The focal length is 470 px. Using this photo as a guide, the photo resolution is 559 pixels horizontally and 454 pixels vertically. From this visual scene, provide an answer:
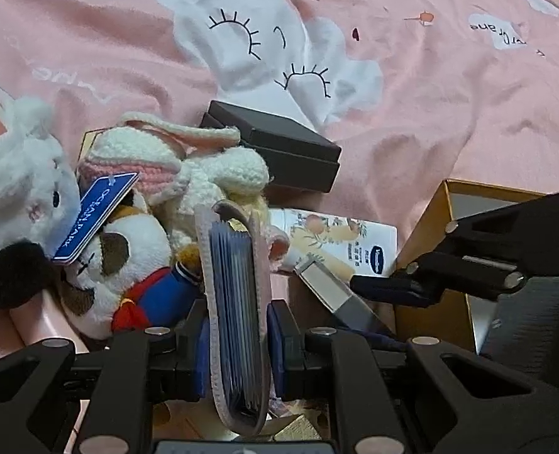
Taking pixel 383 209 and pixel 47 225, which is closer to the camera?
pixel 47 225

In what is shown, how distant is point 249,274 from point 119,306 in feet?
0.305

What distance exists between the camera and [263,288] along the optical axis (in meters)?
0.138

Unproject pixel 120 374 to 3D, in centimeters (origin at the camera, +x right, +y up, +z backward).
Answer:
(-3.0, -2.8, -8.2)

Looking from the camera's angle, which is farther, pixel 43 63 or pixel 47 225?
pixel 43 63

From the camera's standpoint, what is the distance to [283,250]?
0.269 m

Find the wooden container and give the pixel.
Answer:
(436, 232)

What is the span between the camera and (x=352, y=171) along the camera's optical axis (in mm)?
348

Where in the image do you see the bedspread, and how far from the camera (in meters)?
(116, 0), 0.340 meters

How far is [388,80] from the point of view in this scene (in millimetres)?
436

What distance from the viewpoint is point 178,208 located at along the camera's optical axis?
0.238 metres

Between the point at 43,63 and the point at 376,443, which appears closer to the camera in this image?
the point at 376,443

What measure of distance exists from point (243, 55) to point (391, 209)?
0.605ft

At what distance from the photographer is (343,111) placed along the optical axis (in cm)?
40.8

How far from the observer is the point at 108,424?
0.066m

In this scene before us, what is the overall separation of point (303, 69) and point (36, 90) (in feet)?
0.832

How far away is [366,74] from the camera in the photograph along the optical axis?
0.431 meters

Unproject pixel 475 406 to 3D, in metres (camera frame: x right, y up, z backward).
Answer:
(0.033, -0.030, -0.070)

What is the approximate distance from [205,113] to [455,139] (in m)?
0.222

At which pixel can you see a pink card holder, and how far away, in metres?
(235, 314), 0.132 metres
